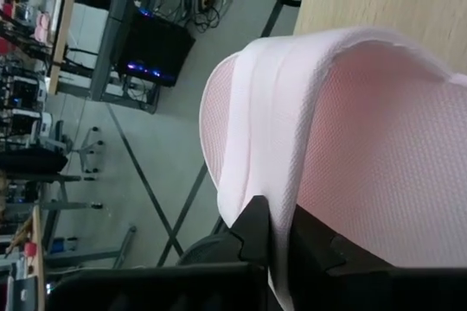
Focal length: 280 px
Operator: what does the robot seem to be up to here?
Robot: it seems to be picking up or moving a piece of footwear.
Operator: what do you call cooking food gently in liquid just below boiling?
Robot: simmering
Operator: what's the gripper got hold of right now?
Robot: a pink slipper
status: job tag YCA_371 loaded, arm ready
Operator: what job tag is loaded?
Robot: YCA_371
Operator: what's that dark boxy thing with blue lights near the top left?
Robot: looks like a computer tower
